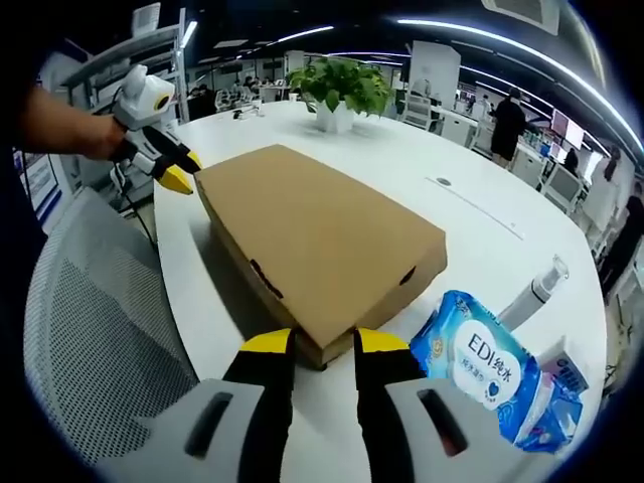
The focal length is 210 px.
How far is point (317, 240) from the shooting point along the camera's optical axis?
16.3cm

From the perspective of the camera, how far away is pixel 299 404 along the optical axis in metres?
0.144

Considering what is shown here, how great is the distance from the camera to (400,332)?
0.650 feet

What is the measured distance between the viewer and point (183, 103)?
4.636 feet

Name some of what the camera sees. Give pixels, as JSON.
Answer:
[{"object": "bottle", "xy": [532, 292]}]

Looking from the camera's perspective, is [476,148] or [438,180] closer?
[438,180]

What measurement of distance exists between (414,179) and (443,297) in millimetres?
343

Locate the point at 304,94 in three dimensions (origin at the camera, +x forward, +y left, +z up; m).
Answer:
(0.651, 0.068, 0.532)

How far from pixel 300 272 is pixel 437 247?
115mm

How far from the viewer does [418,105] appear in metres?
2.588

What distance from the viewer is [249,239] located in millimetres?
166

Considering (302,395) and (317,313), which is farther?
(302,395)

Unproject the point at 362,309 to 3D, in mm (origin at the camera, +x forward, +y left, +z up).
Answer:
(120, -24, -42)

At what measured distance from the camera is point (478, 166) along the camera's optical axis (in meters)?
0.616

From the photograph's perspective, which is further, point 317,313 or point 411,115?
point 411,115

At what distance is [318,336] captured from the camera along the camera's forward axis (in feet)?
0.353

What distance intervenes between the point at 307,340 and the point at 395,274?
0.242 ft

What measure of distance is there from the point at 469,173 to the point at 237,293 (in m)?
0.709
